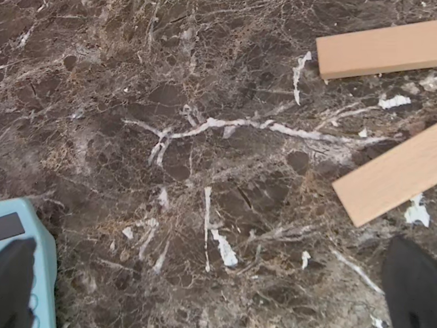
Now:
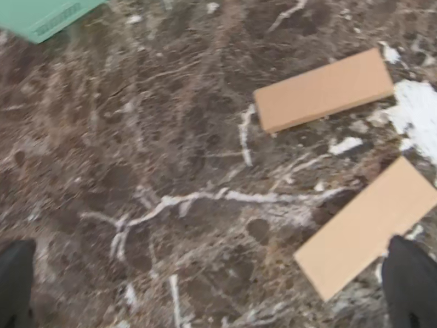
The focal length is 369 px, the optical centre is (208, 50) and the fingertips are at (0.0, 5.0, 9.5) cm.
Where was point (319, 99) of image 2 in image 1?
[380, 55]
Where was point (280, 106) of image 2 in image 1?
[339, 56]
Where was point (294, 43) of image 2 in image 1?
[359, 5]
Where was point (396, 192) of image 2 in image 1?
out of view
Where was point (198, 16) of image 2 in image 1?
out of view
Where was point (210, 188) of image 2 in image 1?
[257, 118]
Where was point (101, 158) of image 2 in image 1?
[152, 75]
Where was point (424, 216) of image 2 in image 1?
out of view
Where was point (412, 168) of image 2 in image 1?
out of view
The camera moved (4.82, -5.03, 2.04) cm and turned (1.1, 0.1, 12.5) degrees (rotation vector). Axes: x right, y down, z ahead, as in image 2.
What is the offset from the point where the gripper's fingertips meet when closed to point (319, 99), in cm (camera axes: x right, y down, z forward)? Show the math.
In image 1: (380, 55)
Lens distortion: small
Without the rotation = (380, 55) rotated by (-1.1, -0.1, -12.5) degrees = (377, 25)
Disparity in y = 25 - 99 = -74 px
Pixels from centre = 25 - 50 = -25 px
Depth = (focal length · move down - pixels from centre · move ahead) / disparity = (369 · (-5.03) - (-25) · 2.04) / (-74) = (-1856.07 - (-51)) / (-74) = -1805.07 / (-74) = 24.4 cm
Right of the camera ≈ 7.4 cm
Down from the camera ≈ 3.0 cm
Offset = (right, down, depth) - fingertips = (7.4, 3.0, 24.4) - (0.0, 5.0, 9.5) = (7.4, -2.0, 14.9) cm
Between the fingers? no
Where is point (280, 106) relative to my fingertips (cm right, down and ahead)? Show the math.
In image 1: (339, 56)
Lens distortion: small
Without the rotation = (339, 56) rotated by (-1.1, -0.1, -12.5) degrees = (337, 35)
Disparity in y = 35 - 106 = -71 px
Pixels from centre = 35 - 50 = -15 px
Depth = (focal length · move down - pixels from centre · move ahead) / disparity = (369 · (-5.03) - (-15) · 2.04) / (-71) = (-1856.07 - (-30.6)) / (-71) = -1825.47 / (-71) = 25.7 cm
Right of the camera ≈ 5.0 cm
Down from the camera ≈ 3.7 cm
Offset = (right, down, depth) - fingertips = (5.0, 3.7, 25.7) - (0.0, 5.0, 9.5) = (5.0, -1.3, 16.2) cm
Between the fingers? no
